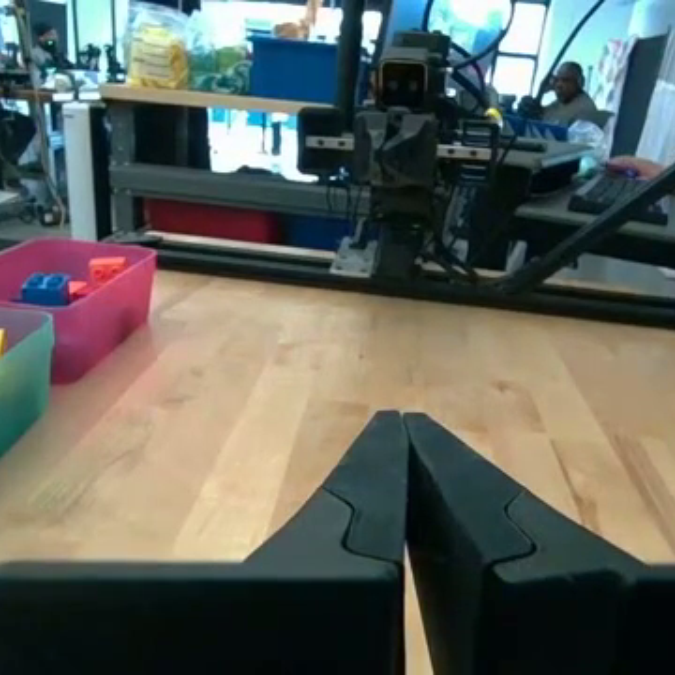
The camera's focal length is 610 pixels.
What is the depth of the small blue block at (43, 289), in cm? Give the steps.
True span ≈ 3.9 cm
Opposite edges: (21, 289), (68, 289)
Apparent span = 68 - 21 = 47 px
Depth = focal length · true span / apparent span = 610 · 3.9 / 47 = 50.6 cm
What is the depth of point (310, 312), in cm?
62.4
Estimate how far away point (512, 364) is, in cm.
55.5
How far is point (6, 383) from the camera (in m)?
0.372
